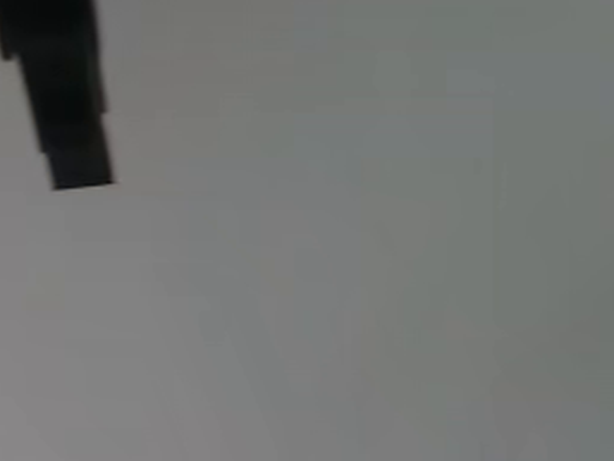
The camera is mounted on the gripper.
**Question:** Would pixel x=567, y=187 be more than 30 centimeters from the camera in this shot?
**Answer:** yep

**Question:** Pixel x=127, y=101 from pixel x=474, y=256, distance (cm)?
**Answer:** approx. 11.9 centimeters

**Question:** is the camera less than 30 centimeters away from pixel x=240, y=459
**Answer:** nope

